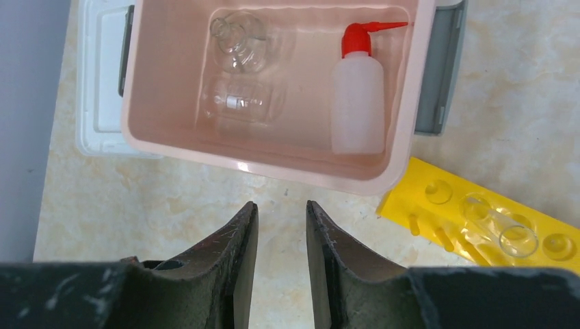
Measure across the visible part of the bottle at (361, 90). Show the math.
Actual span ≈ 15.0 cm
Edges: (350, 153), (374, 22)
Apparent span = √((374 - 350)² + (153 - 22)²) = 133 px
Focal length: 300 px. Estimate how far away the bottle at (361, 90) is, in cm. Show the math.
Depth = focal length × actual span / apparent span = 300 × 15.0 / 133 = 33.8 cm
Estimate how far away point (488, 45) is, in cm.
32.4
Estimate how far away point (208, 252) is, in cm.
8.3
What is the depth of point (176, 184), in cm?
46.9
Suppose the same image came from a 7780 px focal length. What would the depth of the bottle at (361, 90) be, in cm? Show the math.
Depth = focal length × actual span / apparent span = 7780 × 15.0 / 133 = 877.4 cm
